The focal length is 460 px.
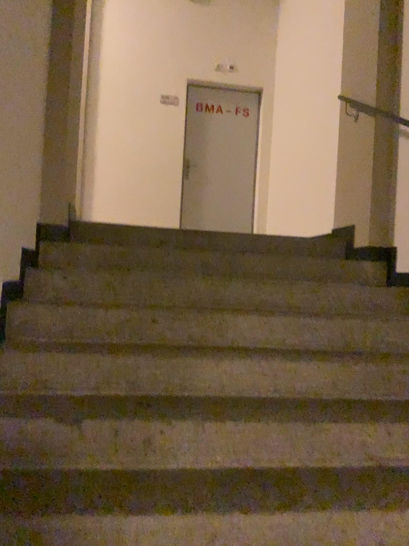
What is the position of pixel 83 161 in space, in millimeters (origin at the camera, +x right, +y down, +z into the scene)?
(-857, -793, 3272)

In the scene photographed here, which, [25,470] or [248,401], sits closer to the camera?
[25,470]

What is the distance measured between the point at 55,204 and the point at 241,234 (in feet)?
4.28

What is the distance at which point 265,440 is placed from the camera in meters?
1.61

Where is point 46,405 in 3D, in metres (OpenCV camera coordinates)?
(-0.56, 0.47, 1.65)

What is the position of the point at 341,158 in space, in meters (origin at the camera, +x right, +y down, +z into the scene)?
(1.00, -0.83, 3.36)

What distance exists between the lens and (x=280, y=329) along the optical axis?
2.30 metres

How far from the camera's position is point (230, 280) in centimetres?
266

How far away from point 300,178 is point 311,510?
3578 mm

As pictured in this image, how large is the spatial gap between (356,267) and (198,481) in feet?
6.20

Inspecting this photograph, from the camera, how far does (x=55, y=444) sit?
59.0 inches

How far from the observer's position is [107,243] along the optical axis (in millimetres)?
2841

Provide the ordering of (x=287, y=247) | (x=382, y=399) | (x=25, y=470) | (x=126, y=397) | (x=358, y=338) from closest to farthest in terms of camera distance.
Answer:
(x=25, y=470) → (x=126, y=397) → (x=382, y=399) → (x=358, y=338) → (x=287, y=247)

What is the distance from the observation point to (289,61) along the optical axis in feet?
15.8

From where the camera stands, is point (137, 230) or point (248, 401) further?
point (137, 230)

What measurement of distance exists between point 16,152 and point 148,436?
1.28 meters

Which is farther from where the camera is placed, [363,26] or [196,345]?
[363,26]

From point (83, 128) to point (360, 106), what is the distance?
1.90m

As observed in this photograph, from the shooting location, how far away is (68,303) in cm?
223

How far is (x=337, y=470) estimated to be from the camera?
5.23 ft

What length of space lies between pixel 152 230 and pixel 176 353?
1108mm

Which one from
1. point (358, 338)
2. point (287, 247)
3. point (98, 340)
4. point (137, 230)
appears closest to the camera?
point (98, 340)

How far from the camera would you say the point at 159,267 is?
107 inches
